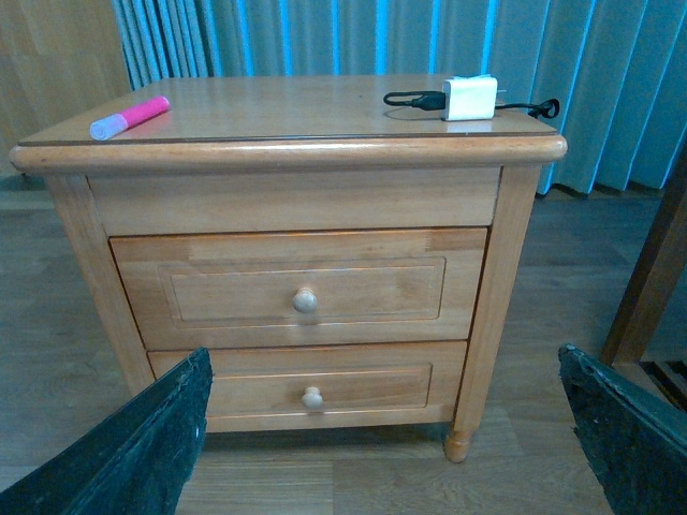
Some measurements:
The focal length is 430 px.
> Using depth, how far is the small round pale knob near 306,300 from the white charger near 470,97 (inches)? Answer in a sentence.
The white charger near 470,97 lies at a distance from the small round pale knob near 306,300 of about 10.2 inches.
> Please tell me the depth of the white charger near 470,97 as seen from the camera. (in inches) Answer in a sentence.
The depth of the white charger near 470,97 is 16.1 inches.
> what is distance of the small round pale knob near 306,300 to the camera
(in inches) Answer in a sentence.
The picture puts the small round pale knob near 306,300 at a depth of 17.5 inches.
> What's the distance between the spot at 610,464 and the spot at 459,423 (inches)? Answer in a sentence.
The segment joining the spot at 610,464 and the spot at 459,423 has a length of 21.9 inches.
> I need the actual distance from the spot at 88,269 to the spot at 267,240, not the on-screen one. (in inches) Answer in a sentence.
The distance of the spot at 88,269 from the spot at 267,240 is about 7.3 inches.
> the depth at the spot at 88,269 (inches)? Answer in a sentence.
The distance from the camera to the spot at 88,269 is 16.8 inches.
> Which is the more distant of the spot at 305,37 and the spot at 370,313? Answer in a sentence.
Measured from the camera, the farther of the spot at 305,37 and the spot at 370,313 is the spot at 305,37.
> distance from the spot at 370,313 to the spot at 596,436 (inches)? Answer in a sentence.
The distance of the spot at 370,313 from the spot at 596,436 is about 15.4 inches.
